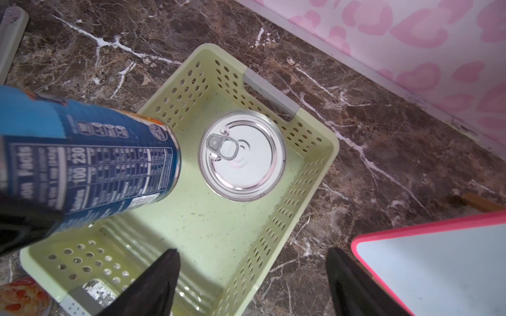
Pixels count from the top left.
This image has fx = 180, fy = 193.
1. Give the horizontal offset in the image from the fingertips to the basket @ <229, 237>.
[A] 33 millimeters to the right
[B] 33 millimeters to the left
[B] 33 millimeters to the left
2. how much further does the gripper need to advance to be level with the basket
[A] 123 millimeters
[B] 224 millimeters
[A] 123 millimeters
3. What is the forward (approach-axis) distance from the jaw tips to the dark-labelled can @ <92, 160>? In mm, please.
15 millimeters.
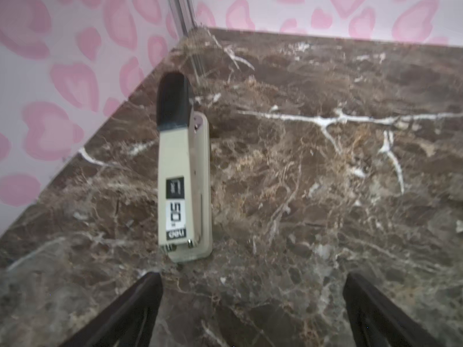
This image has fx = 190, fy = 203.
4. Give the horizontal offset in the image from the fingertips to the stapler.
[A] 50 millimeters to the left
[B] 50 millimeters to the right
[A] 50 millimeters to the left
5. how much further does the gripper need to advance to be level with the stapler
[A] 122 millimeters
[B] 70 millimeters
[B] 70 millimeters
